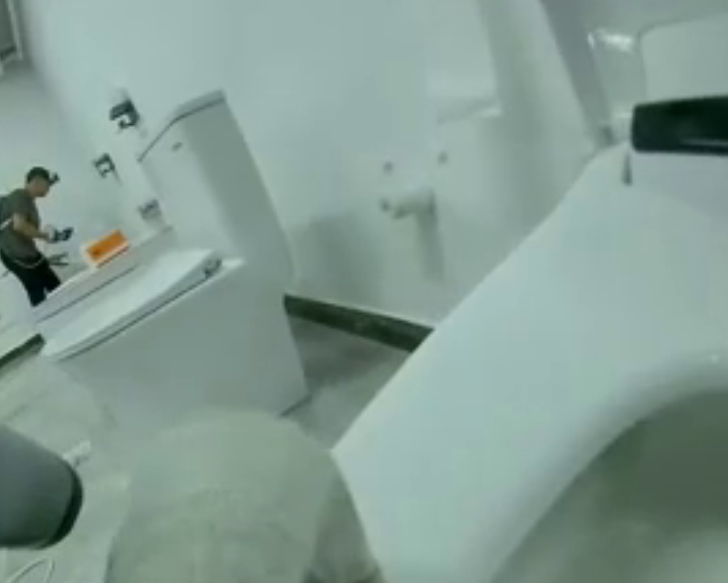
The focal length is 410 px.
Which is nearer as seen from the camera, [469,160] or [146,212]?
[469,160]

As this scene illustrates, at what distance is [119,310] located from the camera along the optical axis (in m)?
0.748

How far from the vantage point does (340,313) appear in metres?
1.326

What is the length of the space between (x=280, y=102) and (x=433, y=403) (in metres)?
1.077

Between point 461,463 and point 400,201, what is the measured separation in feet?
2.405

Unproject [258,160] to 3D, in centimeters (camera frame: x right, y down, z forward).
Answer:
(-29.7, -41.3, 130.8)

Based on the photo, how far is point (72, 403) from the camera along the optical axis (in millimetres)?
1473

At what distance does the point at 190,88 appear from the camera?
139.0cm

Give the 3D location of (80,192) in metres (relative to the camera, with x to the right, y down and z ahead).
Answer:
(-2.541, -1.137, 3.476)

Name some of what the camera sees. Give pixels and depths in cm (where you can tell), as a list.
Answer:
- person [23,236]
- seat [507,463]: 14.6 cm

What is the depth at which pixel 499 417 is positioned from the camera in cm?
16.3

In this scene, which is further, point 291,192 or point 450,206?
point 291,192

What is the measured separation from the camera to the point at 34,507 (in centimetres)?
5.4

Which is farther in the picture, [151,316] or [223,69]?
[223,69]

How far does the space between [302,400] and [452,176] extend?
24.09 inches

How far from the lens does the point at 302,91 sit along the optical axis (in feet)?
3.305

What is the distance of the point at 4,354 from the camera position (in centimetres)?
277.3

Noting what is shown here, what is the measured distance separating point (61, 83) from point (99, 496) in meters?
3.272
